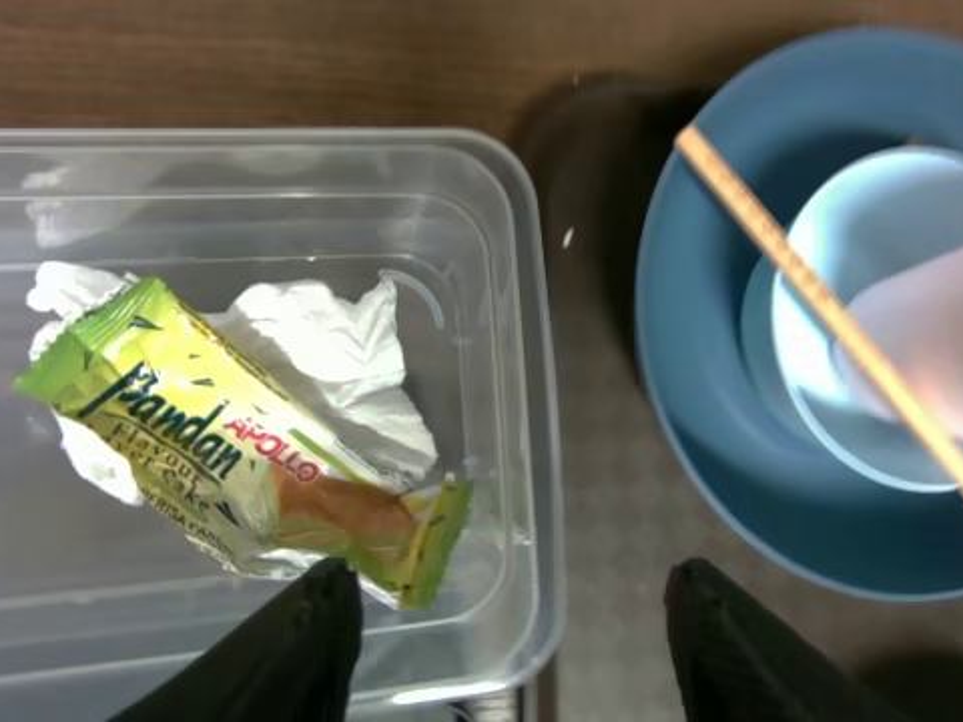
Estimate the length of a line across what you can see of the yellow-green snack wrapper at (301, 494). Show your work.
Actual size ≈ 12.7 cm
Edge pixels: (60, 337), (438, 584)
Apparent size = √((438 - 60)² + (584 - 337)²) = 452 px
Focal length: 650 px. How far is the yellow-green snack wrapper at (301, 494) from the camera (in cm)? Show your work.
Distance from the camera = focal length · actual size / apparent size = 650 · 12.7 / 452 = 18.3 cm
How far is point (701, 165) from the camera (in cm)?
21.0
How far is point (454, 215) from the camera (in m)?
0.240
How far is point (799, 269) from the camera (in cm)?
21.0
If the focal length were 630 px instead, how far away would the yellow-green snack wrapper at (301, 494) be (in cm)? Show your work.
Distance from the camera = focal length · actual size / apparent size = 630 · 12.7 / 452 = 17.7 cm
